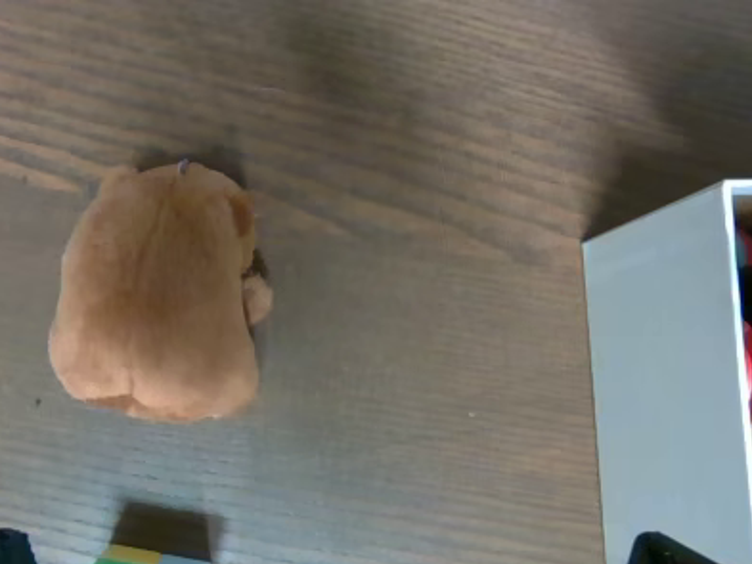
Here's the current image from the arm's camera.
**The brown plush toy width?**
0.094 meters or so.

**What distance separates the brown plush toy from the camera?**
Somewhere near 0.226 meters.

